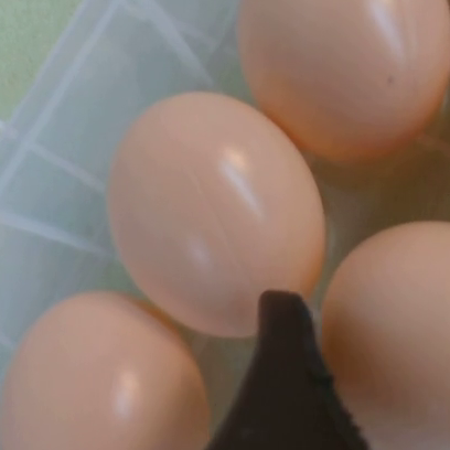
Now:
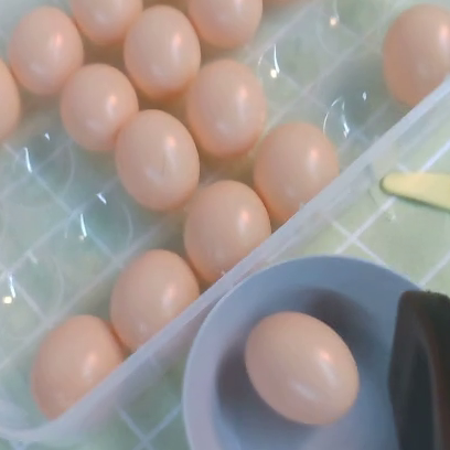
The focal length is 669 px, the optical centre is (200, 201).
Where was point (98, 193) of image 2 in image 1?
out of view
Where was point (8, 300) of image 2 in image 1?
out of view
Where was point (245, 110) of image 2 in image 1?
out of view
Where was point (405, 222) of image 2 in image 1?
out of view
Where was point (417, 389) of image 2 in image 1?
on the gripper
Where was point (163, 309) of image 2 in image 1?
out of view
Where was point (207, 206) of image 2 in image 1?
out of view
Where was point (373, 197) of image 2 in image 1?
out of view
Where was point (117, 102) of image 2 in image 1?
out of view
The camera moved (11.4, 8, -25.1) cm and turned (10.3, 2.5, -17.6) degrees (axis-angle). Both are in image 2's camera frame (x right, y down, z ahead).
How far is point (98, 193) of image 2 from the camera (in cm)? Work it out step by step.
Match in image 1: out of view, so can't triangulate
Depth by eye ≈ 37.8 cm
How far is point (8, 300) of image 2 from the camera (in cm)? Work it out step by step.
Match in image 1: out of view, so can't triangulate
Depth by eye ≈ 36.1 cm
